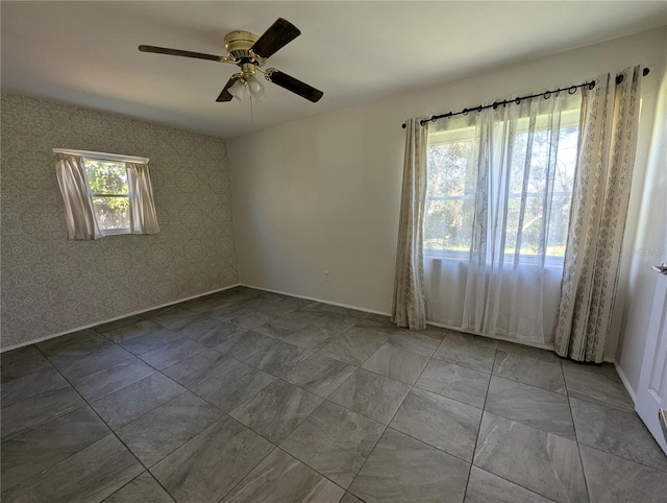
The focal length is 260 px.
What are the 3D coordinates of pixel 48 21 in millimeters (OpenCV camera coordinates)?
(-1715, -1382, 1573)

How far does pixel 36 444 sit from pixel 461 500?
2349mm

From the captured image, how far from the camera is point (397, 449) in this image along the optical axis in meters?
1.45

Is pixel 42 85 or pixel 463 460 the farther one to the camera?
pixel 42 85

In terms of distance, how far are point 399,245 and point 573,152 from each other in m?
1.59

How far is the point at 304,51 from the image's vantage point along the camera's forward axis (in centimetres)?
197

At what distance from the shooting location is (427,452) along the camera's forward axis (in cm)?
142

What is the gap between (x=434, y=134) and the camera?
8.66 ft

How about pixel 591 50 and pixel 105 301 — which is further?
pixel 105 301

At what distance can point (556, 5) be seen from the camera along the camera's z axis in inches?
61.2

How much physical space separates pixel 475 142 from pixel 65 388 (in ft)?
13.0

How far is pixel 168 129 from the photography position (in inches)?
144

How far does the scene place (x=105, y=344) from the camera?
269 centimetres

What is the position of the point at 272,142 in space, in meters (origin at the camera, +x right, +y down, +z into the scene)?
(-0.90, -1.61, 3.86)

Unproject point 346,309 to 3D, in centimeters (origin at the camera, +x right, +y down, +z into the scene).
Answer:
(17, 77, 349)

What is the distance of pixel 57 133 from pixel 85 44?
5.15ft

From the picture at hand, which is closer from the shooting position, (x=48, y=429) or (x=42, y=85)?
(x=48, y=429)

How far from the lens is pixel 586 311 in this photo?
207 centimetres

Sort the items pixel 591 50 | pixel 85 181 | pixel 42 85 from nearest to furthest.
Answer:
pixel 591 50 → pixel 42 85 → pixel 85 181

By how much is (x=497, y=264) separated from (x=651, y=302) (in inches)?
37.5

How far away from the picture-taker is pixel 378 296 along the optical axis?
10.8 ft

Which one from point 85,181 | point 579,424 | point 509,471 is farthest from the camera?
point 85,181

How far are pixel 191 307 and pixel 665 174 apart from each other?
478cm
